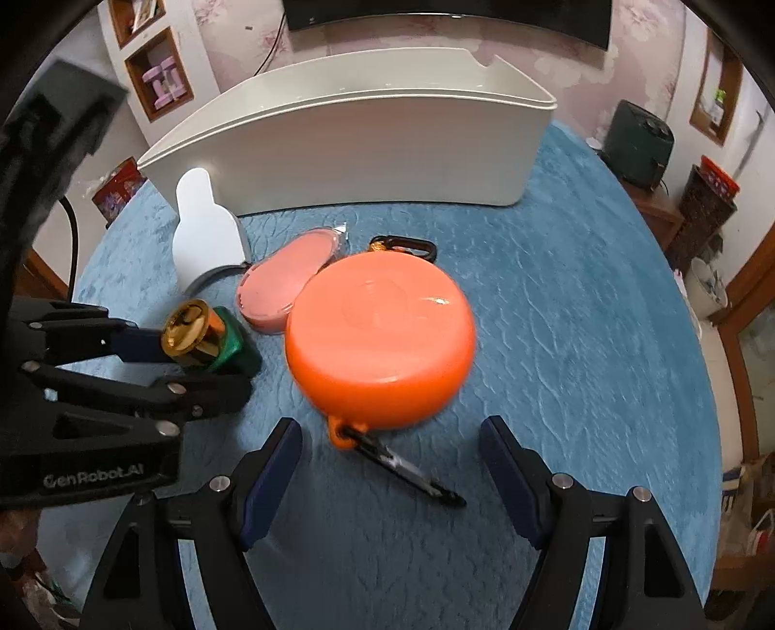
Question: distance the large white bin near <394, 123> and the round orange case near <380, 338>
Roughly is fine.
Answer: 121mm.

Question: Judging by the image, how wide do you think the round orange case near <380, 338> is? Roughly is fine.
Answer: 68mm.

Question: The round orange case near <380, 338> is how far from the camera? Roughly is fine.
Answer: 100mm.

